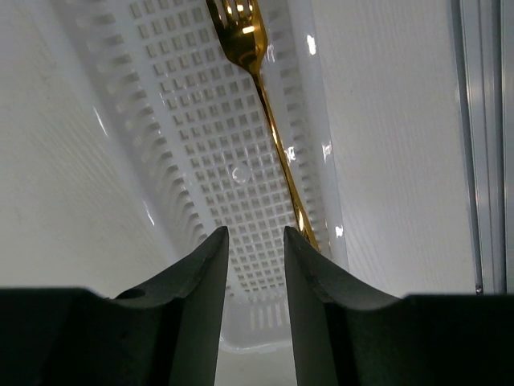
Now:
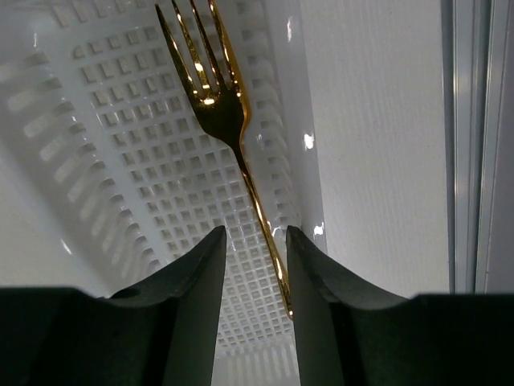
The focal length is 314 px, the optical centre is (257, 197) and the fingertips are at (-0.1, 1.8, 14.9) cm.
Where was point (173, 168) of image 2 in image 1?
[202, 96]
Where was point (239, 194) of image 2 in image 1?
[258, 124]
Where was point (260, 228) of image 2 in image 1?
[277, 159]
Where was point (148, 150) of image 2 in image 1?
[182, 79]
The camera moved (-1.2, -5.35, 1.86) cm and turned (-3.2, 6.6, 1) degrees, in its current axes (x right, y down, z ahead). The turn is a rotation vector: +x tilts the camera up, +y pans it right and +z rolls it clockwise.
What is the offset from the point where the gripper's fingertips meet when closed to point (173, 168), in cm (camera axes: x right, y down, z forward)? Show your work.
Same point in image 1: (202, 96)
Lens distortion: small
Without the rotation = (202, 96) rotated by (3.2, -6.6, -1) degrees = (160, 74)
Shift in y = 74 − 168 = -94 px
Pixels from centre = 74 − 197 = -123 px
Depth = (focal length × move down − pixels from centre × move ahead) / shift = (314 × (-5.35) − (-123) × 1.86) / (-94) = (-1679.9 − (-228.78)) / (-94) = -1451.12 / (-94) = 15.4 cm
Right of the camera = (x − centre x) × depth / focal length = (173 − 257) × 15.4 / 314 = -4.1 cm
Down from the camera = (y − centre y) × depth / focal length = (168 − 197) × 15.4 / 314 = -1.4 cm
Offset = (right, down, depth) − fingertips = (-4.1, -1.4, 15.4) − (-0.1, 1.8, 14.9) = (-4.0, -3.2, 0.5) cm
Would the fingertips close on that exact spot? no
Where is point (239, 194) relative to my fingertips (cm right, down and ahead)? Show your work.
Same point in image 1: (258, 124)
Lens distortion: small
Without the rotation = (258, 124) rotated by (3.2, -6.6, -1) degrees = (220, 105)
Shift in y = 105 − 194 = -89 px
Pixels from centre = 105 − 197 = -92 px
Depth = (focal length × move down − pixels from centre × move ahead) / shift = (314 × (-5.35) − (-92) × 1.86) / (-89) = (-1679.9 − (-171.12)) / (-89) = -1508.78 / (-89) = 17.0 cm
Right of the camera = (x − centre x) × depth / focal length = (239 − 257) × 17.0 / 314 = -1.0 cm
Down from the camera = (y − centre y) × depth / focal length = (194 − 197) × 17.0 / 314 = -0.2 cm
Offset = (right, down, depth) − fingertips = (-1.0, -0.2, 17.0) − (-0.1, 1.8, 14.9) = (-0.9, -2.0, 2.1) cm
Would the fingertips close on that exact spot? no
